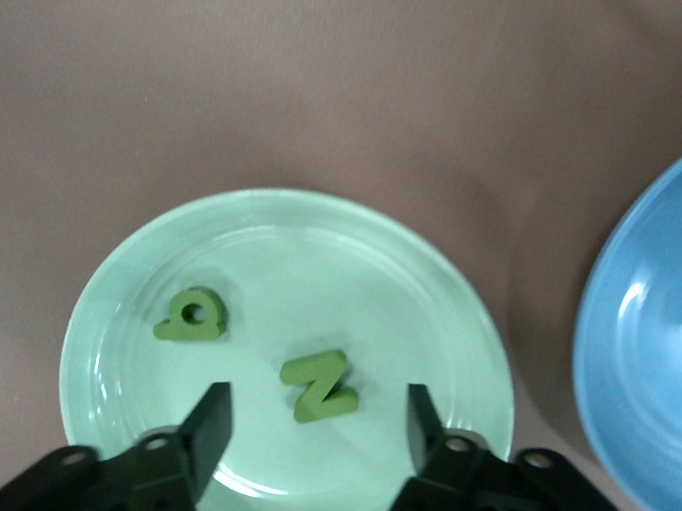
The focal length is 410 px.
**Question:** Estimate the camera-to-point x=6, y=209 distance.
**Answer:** 7.7 inches

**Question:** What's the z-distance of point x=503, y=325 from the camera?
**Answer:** 7.6 inches

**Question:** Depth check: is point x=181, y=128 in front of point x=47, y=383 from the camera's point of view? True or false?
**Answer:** true

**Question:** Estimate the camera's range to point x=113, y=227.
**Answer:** 7.6 inches

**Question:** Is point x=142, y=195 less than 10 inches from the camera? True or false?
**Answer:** true

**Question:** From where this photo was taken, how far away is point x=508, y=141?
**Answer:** 6.9 inches

